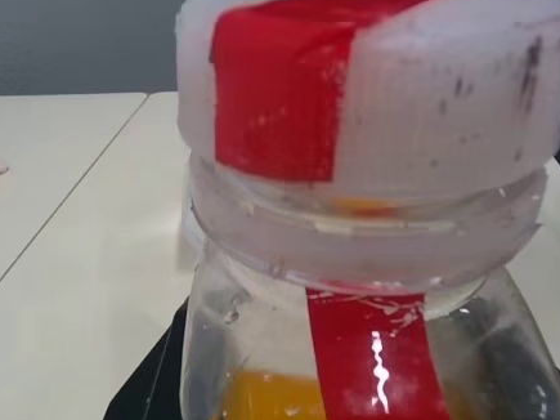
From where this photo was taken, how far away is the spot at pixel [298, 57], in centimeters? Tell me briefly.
6.4 centimetres from the camera.

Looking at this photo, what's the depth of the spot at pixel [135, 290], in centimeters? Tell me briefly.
Roughly 33.3 centimetres.

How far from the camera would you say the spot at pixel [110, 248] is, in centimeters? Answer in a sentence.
I'd estimate 37.5 centimetres.

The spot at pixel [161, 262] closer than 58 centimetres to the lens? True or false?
true

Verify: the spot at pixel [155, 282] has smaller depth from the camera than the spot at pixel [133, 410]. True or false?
false

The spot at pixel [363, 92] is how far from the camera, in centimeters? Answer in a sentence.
I'd estimate 6.4 centimetres.

